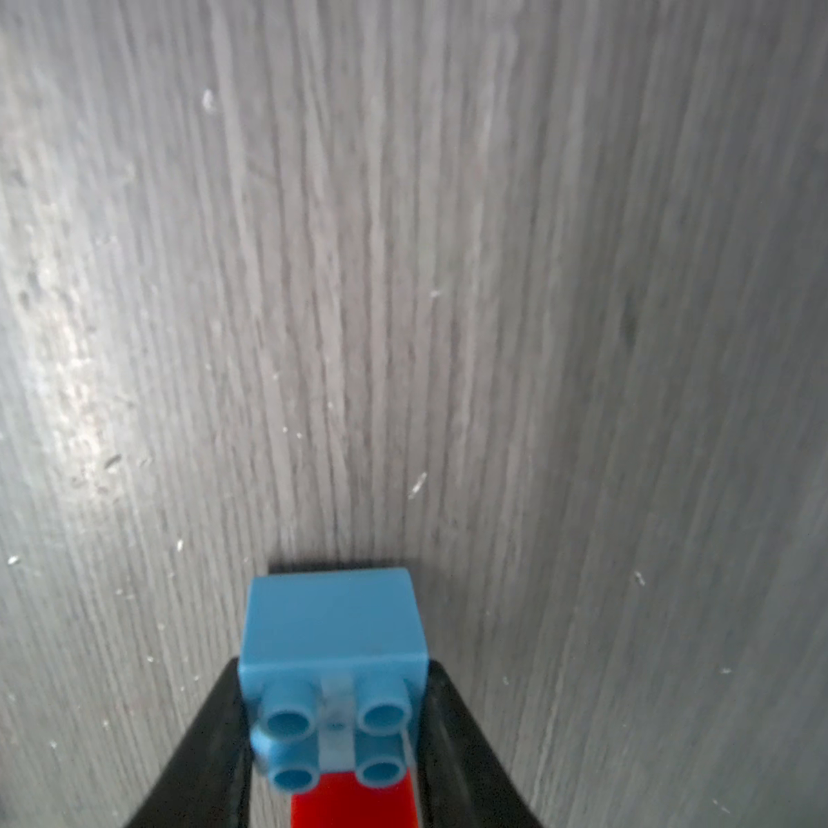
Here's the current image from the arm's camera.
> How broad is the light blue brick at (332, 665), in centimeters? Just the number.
3.1
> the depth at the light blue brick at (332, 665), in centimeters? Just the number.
7.7
